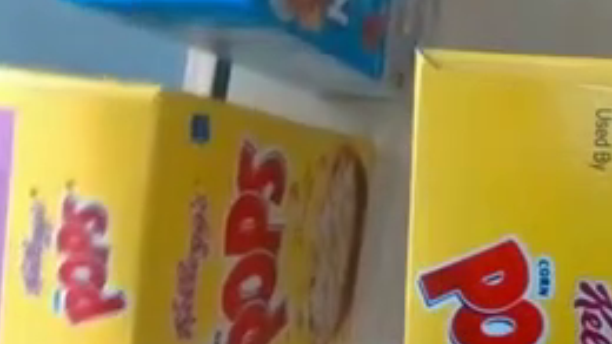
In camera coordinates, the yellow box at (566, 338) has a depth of 84 mm.
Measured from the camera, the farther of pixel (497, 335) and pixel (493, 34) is pixel (493, 34).
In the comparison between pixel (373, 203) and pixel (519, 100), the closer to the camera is pixel (519, 100).
